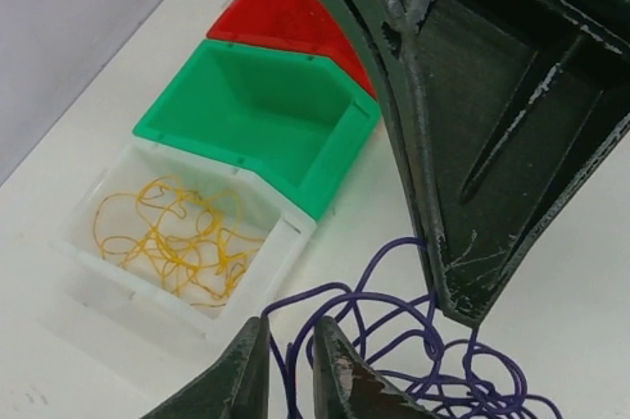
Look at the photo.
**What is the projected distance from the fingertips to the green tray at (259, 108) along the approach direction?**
15.2 in

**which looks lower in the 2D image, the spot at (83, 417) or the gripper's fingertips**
the spot at (83, 417)

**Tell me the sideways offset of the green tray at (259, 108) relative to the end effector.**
1.3 in left

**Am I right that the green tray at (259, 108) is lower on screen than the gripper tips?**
no

